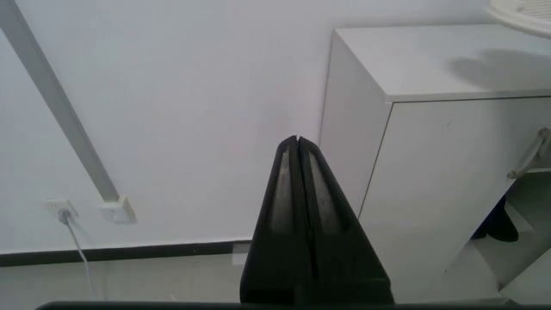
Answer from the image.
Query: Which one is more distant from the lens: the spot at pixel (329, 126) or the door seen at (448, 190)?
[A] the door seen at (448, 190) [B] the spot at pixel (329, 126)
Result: B
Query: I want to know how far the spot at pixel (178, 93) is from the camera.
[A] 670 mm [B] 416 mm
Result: A
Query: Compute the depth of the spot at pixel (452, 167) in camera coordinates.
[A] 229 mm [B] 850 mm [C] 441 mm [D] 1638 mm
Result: C
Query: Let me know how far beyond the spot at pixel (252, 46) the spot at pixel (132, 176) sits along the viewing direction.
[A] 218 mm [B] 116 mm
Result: A
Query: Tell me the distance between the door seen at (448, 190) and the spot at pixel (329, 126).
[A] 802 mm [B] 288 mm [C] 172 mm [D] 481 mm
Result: B
